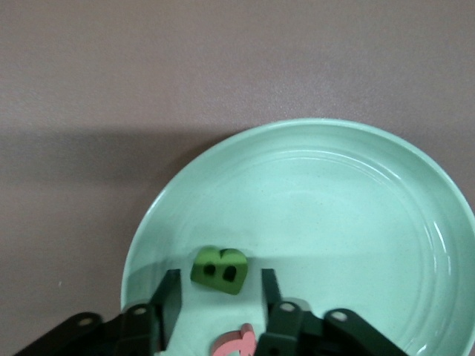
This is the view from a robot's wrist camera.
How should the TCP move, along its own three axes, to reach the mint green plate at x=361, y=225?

Right by 8.4 cm; up by 3.1 cm; forward by 1.0 cm

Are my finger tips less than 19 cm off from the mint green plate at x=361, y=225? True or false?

True

